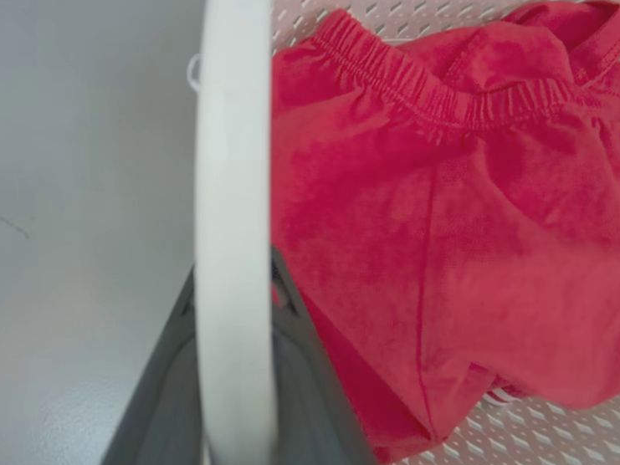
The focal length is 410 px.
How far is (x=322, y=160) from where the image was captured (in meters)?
0.166

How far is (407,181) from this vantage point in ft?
0.564

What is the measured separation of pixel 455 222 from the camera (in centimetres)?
16.2

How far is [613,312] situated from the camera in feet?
0.529

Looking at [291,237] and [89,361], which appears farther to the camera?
[89,361]

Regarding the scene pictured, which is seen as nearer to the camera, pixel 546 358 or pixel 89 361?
pixel 546 358

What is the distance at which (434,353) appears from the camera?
5.93 inches

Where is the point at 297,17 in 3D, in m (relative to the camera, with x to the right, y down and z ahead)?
(-0.005, -0.086, 0.165)

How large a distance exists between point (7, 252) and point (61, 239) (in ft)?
0.090

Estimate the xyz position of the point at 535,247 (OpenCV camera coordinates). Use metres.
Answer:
(0.076, 0.005, 0.157)

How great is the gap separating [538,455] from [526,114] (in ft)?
0.529

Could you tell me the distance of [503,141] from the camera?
0.182m

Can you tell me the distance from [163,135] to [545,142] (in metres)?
0.168

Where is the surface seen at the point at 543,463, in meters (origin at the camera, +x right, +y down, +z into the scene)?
(0.110, 0.111, 0.217)

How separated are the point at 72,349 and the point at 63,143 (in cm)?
10.8

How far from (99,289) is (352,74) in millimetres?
159

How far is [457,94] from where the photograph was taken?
0.596 feet

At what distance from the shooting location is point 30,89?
17.7cm

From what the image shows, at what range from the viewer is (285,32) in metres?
0.169

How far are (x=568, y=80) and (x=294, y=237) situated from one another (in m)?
0.135

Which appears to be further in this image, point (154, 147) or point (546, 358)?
point (154, 147)
